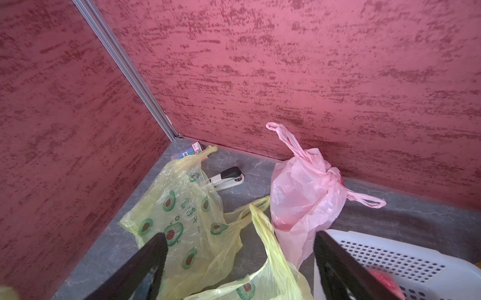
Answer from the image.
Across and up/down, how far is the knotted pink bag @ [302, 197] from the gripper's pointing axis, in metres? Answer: 0.144 m right; 0.179 m down.
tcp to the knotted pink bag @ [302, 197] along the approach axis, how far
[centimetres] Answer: Approx. 23.4 cm.
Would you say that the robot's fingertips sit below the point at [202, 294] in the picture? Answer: No.
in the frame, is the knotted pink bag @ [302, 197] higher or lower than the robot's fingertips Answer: Higher.
